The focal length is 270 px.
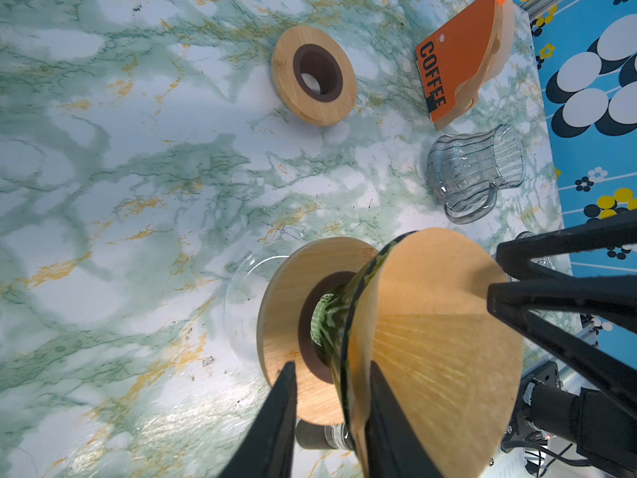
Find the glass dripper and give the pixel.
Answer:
[350, 314]

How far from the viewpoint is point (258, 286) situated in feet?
0.86

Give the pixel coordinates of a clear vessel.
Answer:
(241, 298)

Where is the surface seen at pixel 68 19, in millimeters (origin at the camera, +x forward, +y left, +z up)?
(208, 196, 161)

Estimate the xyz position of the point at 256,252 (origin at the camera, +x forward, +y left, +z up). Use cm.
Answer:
(26.5, 5.9, -1.1)

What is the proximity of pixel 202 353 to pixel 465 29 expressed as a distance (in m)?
0.46

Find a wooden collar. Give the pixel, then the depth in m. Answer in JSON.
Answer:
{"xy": [291, 298], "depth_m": 0.149}

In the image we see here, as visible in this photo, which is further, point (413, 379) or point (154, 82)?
point (154, 82)

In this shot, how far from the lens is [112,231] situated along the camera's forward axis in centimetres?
21.5

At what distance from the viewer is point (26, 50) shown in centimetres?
19.7

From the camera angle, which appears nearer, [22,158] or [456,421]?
[456,421]

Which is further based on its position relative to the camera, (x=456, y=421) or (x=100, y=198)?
(x=100, y=198)

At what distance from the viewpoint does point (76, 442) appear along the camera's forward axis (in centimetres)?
20.1

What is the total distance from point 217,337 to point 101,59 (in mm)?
236

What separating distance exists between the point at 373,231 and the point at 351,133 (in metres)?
0.12

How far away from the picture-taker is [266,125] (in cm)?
27.7

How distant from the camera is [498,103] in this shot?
0.49 metres

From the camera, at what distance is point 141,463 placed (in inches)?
8.54

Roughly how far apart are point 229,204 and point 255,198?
0.085 ft

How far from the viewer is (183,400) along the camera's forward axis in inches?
9.10
